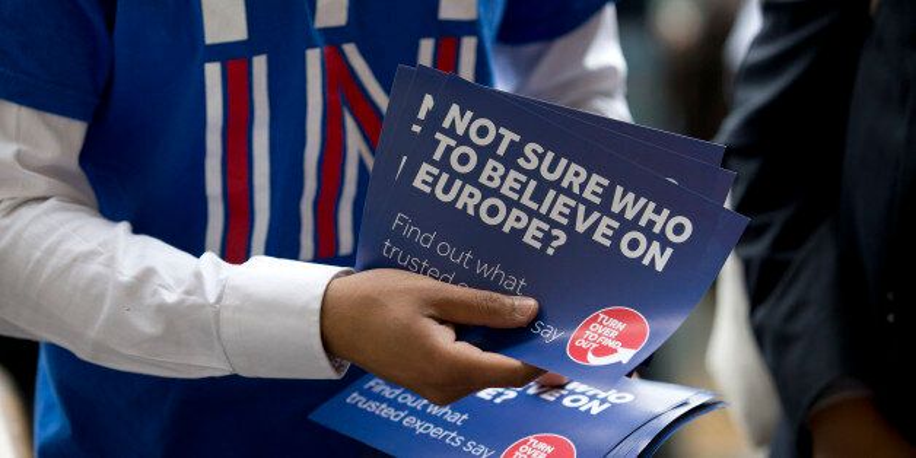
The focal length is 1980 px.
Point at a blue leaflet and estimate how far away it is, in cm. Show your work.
Location: (544, 223)
Edge pixels: (381, 148), (702, 293)
Size in the image = sqrt((702 - 381)^2 + (293 - 148)^2) = 352 px
True size ≈ 20.7 cm
Depth = focal length * true size / size in the image = 1980 * 20.7 / 352 = 116.4 cm
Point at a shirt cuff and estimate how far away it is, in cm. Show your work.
Location: (277, 320)
Edge pixels: (260, 257), (296, 378)
Size in the image = sqrt((296 - 260)^2 + (378 - 257)^2) = 126 px
True size ≈ 7.7 cm
Depth = focal length * true size / size in the image = 1980 * 7.7 / 126 = 121.0 cm
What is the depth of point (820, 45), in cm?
168.3
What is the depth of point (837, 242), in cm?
165.5
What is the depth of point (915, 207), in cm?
153.7
